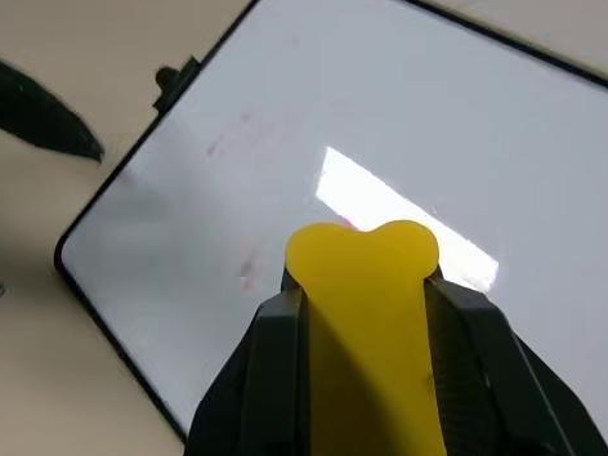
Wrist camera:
distance pixel (393,408) and pixel (228,165)
[A] 9 centimetres
[B] 16 centimetres
[C] 27 centimetres
[B] 16 centimetres

Is pixel (228,165) at a shallower depth than pixel (59,229)?
[A] No
[B] Yes
[B] Yes

Estimate, in the real 3D scene, the distance from pixel (349,416) to pixel (59,229).
[A] 2 centimetres
[B] 11 centimetres
[C] 22 centimetres
[D] 5 centimetres
[C] 22 centimetres

Could you estimate how far pixel (335,9) is from the camera?
[A] 12 centimetres
[B] 24 centimetres
[B] 24 centimetres

If I'm looking through this camera, how far away is pixel (589,437)?
[A] 18 centimetres
[B] 11 centimetres
[C] 6 centimetres
[C] 6 centimetres

Hey, which is nearer the camera, pixel (255,143) or pixel (349,416)?
[A] pixel (349,416)
[B] pixel (255,143)
[A] pixel (349,416)

